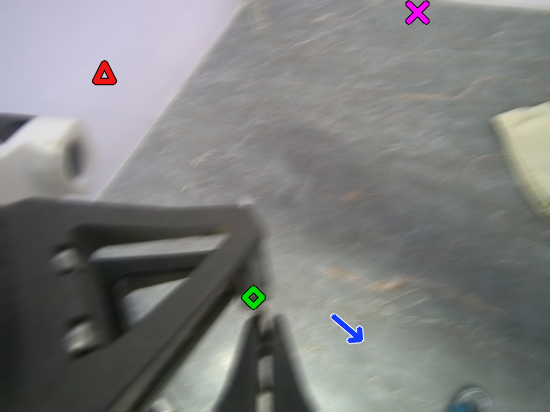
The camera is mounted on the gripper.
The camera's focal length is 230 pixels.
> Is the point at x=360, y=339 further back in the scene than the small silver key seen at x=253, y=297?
yes
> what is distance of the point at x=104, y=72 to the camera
0.393 meters
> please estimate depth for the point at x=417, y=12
0.405 meters
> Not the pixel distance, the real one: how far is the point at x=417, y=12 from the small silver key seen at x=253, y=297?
0.529 meters
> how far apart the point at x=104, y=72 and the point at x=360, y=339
0.558 meters
